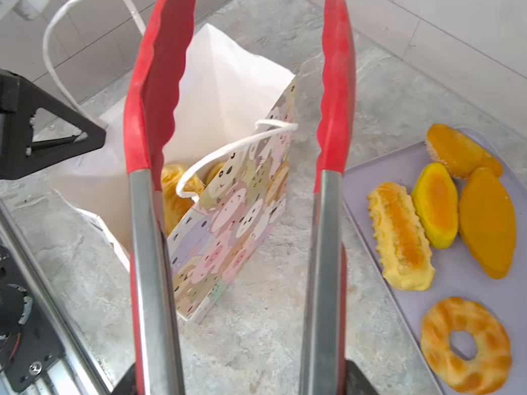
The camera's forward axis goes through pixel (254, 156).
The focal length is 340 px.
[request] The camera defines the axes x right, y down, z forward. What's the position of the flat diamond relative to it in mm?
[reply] 335, 45, 462
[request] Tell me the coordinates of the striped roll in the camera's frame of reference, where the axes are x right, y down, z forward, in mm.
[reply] 217, 63, 463
